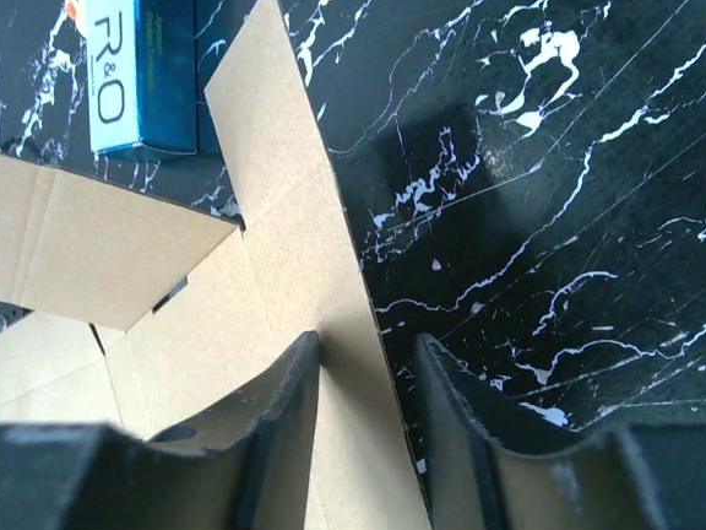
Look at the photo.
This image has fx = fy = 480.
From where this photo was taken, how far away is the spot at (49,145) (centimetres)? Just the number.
39.6
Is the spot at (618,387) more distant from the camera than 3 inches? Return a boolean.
True
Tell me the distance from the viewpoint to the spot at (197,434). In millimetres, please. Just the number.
72
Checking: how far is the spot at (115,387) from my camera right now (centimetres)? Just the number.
29.9
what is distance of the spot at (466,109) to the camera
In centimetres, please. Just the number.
21.2
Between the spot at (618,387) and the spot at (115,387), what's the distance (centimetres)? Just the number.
27.8
